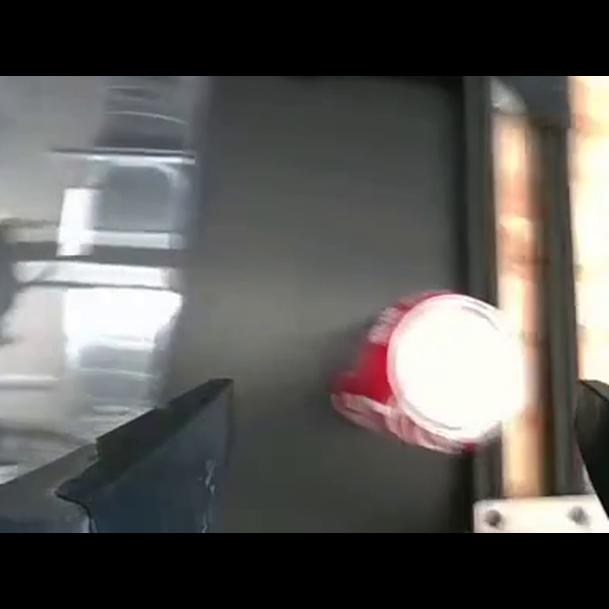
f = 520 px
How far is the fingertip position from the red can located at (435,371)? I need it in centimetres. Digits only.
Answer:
8.2
